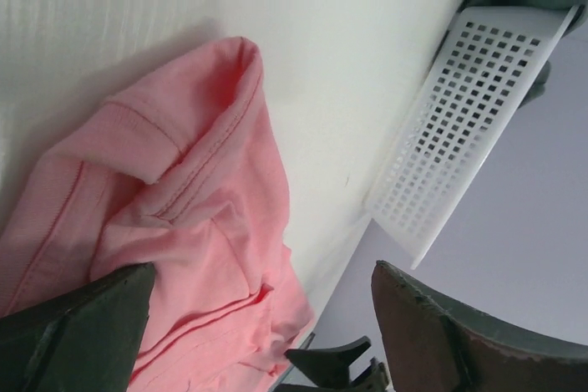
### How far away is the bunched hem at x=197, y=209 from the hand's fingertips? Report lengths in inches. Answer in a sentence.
The bunched hem at x=197, y=209 sits 1.4 inches from the gripper's fingertips.

